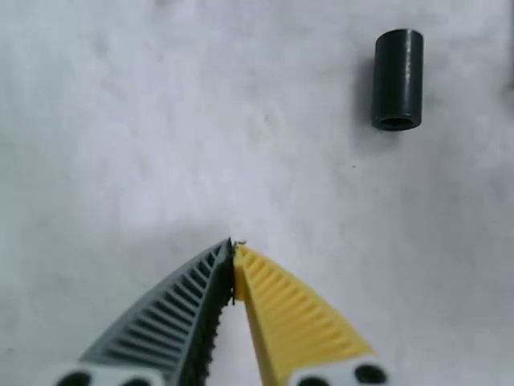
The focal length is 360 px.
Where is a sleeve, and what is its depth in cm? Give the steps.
Location: (397, 80)
Edge pixels: (396, 130), (398, 29)
Span in pixels = √((398 − 396)² + (130 − 29)²) = 101 px
Actual span ≈ 3.7 cm
Distance = focal length × actual span ÷ span in pixels = 360 × 3.7 ÷ 101 = 13.2 cm
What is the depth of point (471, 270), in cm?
13.6
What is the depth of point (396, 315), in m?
0.135
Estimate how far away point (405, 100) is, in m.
0.130
